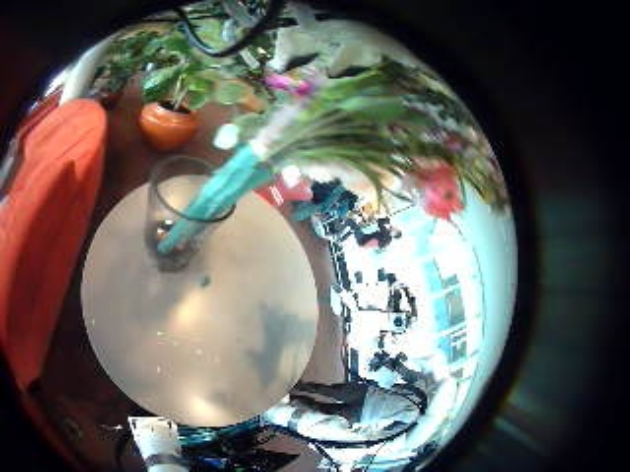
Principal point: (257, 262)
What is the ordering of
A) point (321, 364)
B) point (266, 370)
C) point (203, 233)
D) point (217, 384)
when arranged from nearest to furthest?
point (203, 233)
point (217, 384)
point (266, 370)
point (321, 364)

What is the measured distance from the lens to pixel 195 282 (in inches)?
14.62

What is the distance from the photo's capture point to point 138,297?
270 millimetres

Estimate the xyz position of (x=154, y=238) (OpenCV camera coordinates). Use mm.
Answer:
(-155, -36, 199)

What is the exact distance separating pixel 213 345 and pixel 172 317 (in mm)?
129

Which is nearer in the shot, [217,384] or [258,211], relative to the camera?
[217,384]

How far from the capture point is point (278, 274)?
0.591 metres

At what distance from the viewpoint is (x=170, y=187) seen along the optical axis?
0.632 ft

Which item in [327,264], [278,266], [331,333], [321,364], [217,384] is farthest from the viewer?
[327,264]

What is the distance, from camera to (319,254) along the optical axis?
2811mm

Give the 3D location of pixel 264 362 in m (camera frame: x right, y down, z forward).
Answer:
(0.031, 0.330, 0.421)

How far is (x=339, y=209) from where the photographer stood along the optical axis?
7.767 feet

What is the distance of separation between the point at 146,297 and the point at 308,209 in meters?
2.626

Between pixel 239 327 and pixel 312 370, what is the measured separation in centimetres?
191.2

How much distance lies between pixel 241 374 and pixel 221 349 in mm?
105

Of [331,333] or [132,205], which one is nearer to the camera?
[132,205]

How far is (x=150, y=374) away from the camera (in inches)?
8.87

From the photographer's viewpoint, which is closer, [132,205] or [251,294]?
[132,205]

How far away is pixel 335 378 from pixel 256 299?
2762mm

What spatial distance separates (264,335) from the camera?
1.504 ft

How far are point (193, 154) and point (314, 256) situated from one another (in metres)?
2.486

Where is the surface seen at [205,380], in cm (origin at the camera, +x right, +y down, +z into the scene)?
(-12.5, 30.0, 29.5)

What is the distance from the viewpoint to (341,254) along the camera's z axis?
3081 mm
